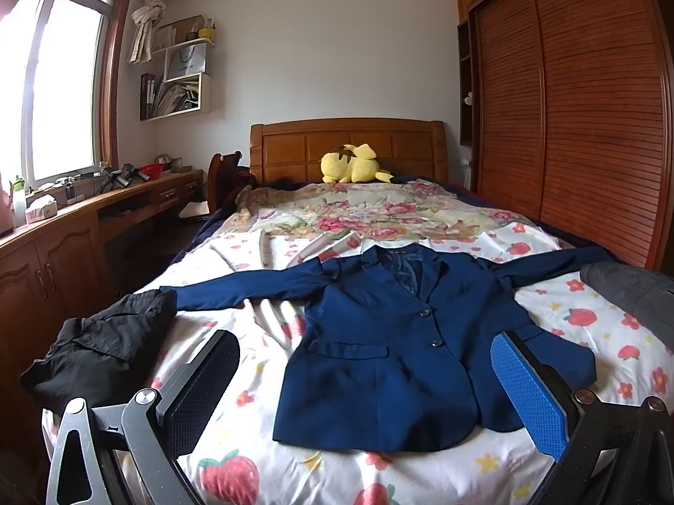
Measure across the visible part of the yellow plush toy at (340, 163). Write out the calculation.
Actual size ≈ 36.0 cm
Edge pixels: (321, 163), (377, 163)
Size in pixels = 377 - 321 = 56 px
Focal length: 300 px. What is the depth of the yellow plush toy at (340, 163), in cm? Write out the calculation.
Distance = focal length · actual size / size in pixels = 300 · 36.0 / 56 = 192.9 cm
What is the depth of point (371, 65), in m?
1.887
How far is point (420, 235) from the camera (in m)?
1.052
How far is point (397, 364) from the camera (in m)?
0.389
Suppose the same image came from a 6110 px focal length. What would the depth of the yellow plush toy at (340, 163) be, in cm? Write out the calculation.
Distance = focal length · actual size / size in pixels = 6110 · 36.0 / 56 = 3927.9 cm
